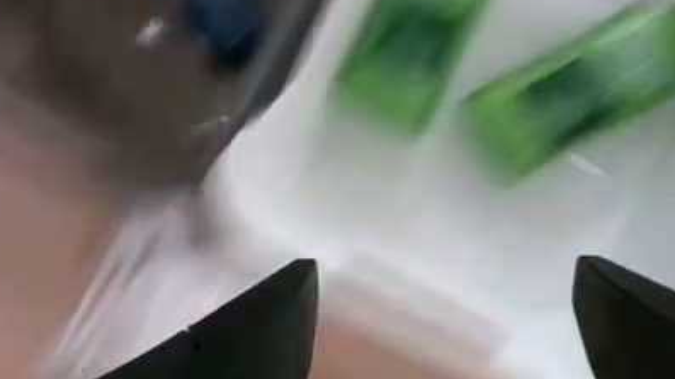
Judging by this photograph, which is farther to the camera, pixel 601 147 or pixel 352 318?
pixel 352 318

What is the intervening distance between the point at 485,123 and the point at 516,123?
0.035 feet

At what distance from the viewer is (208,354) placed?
0.232 ft

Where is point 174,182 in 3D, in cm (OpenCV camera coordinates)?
(-6.9, -0.3, 24.9)

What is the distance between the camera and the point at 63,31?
25.6 cm

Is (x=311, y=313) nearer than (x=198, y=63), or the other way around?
(x=311, y=313)

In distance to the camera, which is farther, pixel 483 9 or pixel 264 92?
pixel 483 9

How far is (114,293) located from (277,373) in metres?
0.175

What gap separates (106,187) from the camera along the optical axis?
0.255m

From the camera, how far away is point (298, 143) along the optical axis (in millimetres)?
200

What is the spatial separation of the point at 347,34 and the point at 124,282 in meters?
0.132

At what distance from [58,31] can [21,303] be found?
121 mm

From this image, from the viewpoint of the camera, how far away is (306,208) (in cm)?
23.2

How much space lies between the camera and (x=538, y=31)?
0.213 meters

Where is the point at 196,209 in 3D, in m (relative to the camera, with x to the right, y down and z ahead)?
(-0.059, 0.009, 0.246)

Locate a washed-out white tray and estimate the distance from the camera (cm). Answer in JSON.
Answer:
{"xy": [425, 282], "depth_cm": 22.5}

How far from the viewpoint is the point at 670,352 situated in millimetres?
76

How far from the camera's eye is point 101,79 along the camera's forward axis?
9.96 inches
